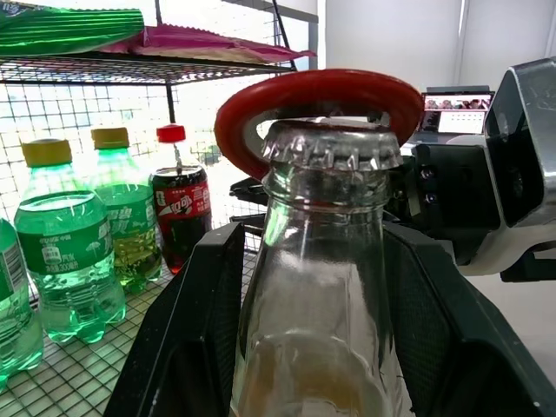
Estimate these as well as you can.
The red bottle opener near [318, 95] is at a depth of 6.9cm.
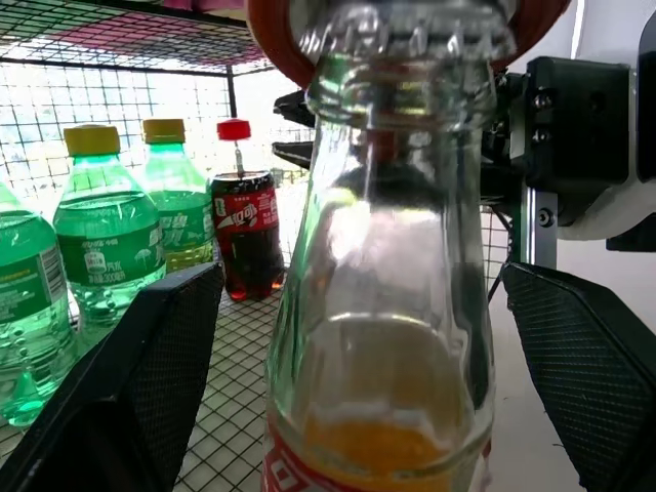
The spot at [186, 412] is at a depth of 7.4cm.
